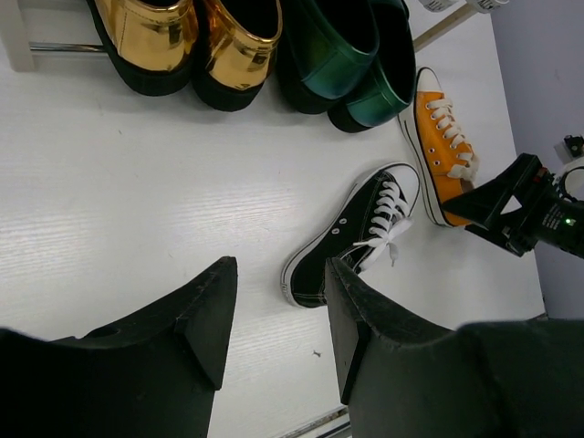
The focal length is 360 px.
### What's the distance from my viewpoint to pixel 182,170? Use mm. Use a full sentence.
In this image, the depth of pixel 182,170 is roughly 374 millimetres.

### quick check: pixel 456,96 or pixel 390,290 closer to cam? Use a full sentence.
Between pixel 456,96 and pixel 390,290, the one more in the foreground is pixel 390,290.

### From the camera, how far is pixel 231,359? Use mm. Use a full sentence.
The z-distance from the camera to pixel 231,359 is 375 millimetres.

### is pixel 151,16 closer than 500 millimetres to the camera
yes

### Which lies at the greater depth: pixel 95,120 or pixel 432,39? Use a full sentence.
Looking at pixel 95,120 and pixel 432,39, the one further back is pixel 432,39.

